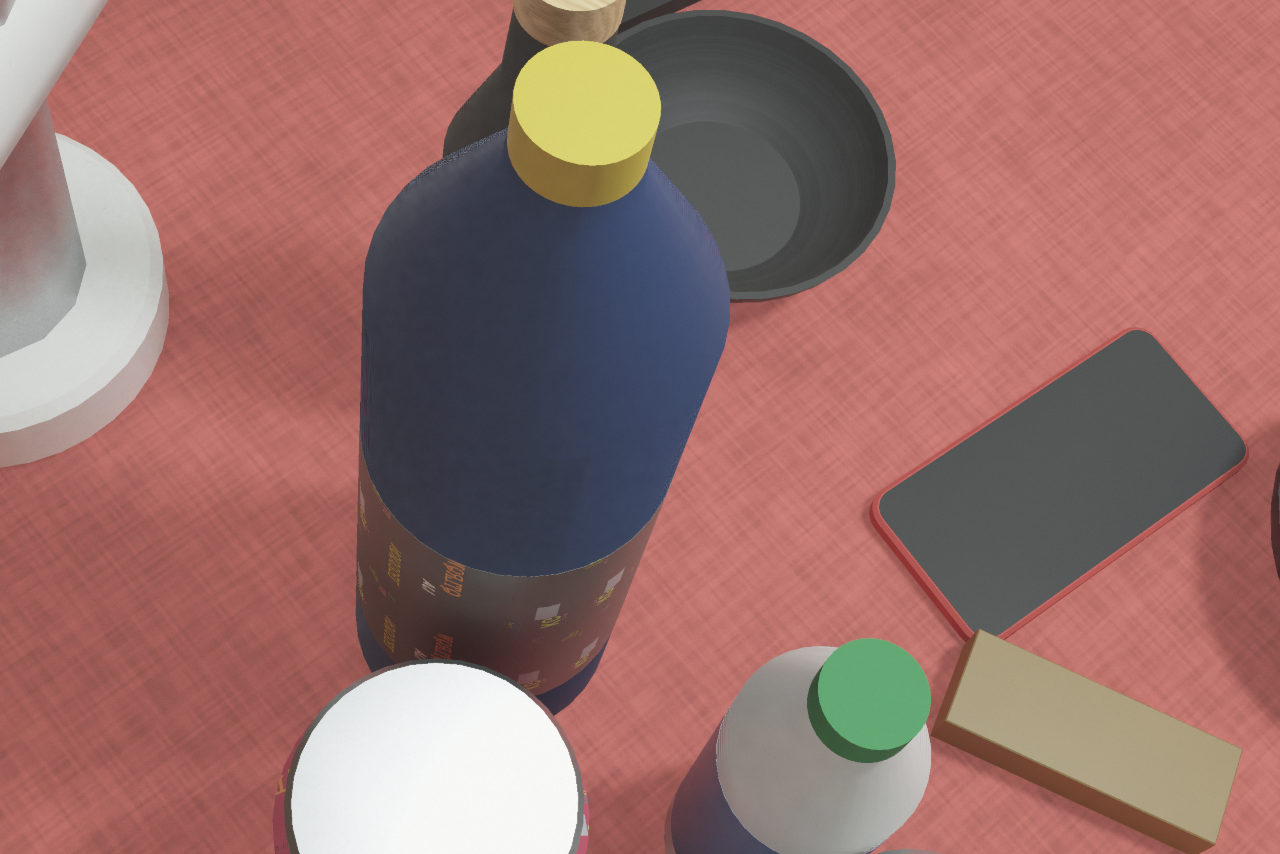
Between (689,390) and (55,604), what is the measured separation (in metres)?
0.30

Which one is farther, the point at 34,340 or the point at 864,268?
the point at 864,268

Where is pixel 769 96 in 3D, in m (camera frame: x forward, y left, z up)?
(0.757, -0.051, 0.131)

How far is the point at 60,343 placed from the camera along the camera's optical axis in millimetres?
646

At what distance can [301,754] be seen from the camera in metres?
0.51

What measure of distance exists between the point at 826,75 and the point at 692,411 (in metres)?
0.32

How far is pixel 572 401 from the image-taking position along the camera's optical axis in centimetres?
42.8

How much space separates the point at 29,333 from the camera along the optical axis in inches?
25.11

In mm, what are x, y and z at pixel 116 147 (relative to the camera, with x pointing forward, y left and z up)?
(721, 198, 105)

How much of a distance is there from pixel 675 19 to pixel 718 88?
0.04 meters

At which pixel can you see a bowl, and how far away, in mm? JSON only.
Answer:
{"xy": [767, 146], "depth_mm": 758}

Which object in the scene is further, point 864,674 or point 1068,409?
point 1068,409

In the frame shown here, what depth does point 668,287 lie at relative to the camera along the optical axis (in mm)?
425

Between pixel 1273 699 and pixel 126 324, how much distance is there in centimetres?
42.9

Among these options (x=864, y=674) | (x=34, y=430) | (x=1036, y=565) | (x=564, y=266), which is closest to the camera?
(x=564, y=266)

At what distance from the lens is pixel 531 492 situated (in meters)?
0.46

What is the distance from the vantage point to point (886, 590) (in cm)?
68.9

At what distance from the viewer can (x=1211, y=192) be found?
78.4 cm

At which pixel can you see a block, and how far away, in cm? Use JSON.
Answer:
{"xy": [1088, 743], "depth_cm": 65.4}
